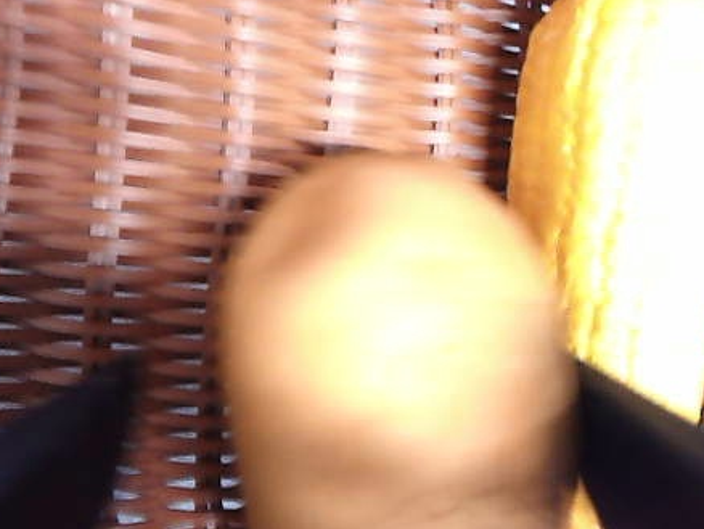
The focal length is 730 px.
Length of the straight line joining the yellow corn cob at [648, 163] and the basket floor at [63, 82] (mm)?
101 mm.
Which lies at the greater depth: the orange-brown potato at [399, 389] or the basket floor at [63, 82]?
The basket floor.
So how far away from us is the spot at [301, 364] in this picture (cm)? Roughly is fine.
10 cm.
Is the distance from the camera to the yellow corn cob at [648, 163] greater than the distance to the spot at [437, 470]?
Yep.
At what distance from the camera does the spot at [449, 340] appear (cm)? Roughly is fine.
10 cm.
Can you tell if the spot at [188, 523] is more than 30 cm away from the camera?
Nope.
